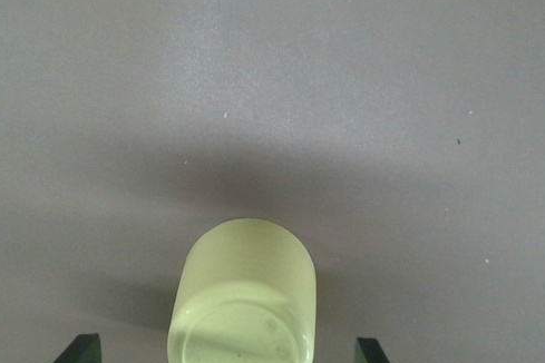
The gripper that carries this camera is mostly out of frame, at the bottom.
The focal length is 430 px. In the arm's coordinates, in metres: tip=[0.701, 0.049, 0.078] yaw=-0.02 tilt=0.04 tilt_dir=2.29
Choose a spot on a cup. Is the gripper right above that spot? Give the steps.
Cup: pixel (243, 317)
Going straight down, the gripper lands at: (231, 347)
Offset right in the picture ≈ 0.005 m
Offset up in the picture ≈ 0.013 m
Picture right, in the arm's axes = (cos(yaw), sin(yaw)) = (cos(-0.02), sin(-0.02)) = (1.000, -0.020)
Picture up, in the arm's axes = (-sin(yaw), cos(yaw)) = (0.020, 1.000)
Move = offset right × picture right + offset up × picture up = 0.005 × (1.000, -0.020) + 0.013 × (0.020, 1.000) = (0.005, 0.013) m
Target = tip + move = (0.701, 0.049) + (0.005, 0.013) = (0.706, 0.062) m
Length of the move = √(0.005² + 0.013²) = 0.014 m
Lined up (within 0.02 m)? 0.014 < 0.02, so yes
